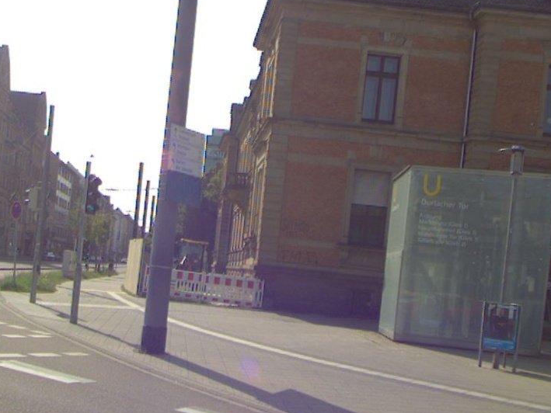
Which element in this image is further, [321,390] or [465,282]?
[465,282]

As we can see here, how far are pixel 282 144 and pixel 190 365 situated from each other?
16634mm

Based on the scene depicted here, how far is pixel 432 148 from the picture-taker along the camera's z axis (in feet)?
93.8

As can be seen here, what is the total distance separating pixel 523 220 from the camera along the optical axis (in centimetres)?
1931

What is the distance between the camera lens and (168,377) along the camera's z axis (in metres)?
10.7

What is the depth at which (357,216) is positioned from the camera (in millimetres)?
32987

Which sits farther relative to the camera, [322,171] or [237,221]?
[237,221]

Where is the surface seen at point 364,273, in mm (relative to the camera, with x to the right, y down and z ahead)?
(3122, 2346, 27931)

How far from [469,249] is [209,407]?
1171 centimetres

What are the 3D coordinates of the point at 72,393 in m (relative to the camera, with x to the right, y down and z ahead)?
(-2.30, 2.04, 8.38)

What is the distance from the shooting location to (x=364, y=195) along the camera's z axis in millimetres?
28449

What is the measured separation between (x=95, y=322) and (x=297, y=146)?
12.9m

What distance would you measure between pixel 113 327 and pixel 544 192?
10657mm

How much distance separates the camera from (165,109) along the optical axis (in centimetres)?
1315

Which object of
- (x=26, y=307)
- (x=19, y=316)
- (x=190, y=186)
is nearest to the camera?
(x=190, y=186)

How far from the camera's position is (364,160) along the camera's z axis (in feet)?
92.7

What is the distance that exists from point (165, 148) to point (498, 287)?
981cm

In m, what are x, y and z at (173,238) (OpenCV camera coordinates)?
(-1.75, 0.53, 13.01)

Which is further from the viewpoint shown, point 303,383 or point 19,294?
point 19,294

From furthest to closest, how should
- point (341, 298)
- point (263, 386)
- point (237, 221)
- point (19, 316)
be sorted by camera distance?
point (237, 221) > point (341, 298) > point (19, 316) > point (263, 386)

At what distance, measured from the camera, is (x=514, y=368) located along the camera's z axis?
15.4m

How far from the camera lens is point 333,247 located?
2791 centimetres

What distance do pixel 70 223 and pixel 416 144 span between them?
2573cm
